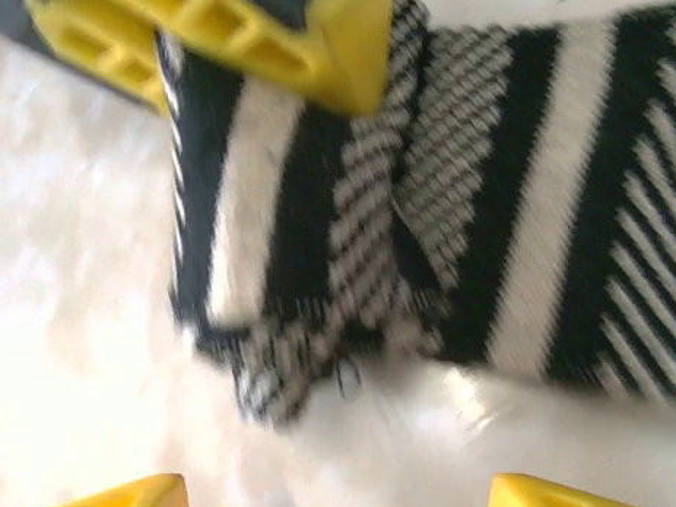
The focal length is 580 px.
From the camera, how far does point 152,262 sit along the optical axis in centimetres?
15.7

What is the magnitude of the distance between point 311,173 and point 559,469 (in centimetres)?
7.8

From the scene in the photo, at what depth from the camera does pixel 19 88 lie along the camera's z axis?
194mm

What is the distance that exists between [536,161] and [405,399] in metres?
0.060

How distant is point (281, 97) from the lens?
11.4 centimetres

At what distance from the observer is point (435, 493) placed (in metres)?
0.119

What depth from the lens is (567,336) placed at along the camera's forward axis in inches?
4.53

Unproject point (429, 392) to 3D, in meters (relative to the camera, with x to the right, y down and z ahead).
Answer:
(0.020, 0.031, 0.126)

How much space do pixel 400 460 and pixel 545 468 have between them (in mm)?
30

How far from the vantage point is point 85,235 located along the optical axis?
0.166 m

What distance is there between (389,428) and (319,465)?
1.8 centimetres

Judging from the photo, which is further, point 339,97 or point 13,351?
point 13,351

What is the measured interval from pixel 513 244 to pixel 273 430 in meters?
0.069

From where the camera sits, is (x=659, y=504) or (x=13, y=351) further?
(x=13, y=351)

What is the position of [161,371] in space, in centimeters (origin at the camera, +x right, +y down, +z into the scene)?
(-4.5, 3.0, 14.5)

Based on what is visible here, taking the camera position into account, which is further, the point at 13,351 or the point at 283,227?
the point at 13,351

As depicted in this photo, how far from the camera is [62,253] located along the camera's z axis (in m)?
0.166

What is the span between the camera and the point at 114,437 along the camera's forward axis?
5.62 inches

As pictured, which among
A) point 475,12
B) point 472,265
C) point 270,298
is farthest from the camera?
point 475,12

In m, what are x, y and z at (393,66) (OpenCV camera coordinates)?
(0.013, -0.043, 0.135)

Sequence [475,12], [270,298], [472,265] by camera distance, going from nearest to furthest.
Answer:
1. [270,298]
2. [472,265]
3. [475,12]

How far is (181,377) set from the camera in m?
0.143

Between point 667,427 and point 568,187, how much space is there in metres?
0.052
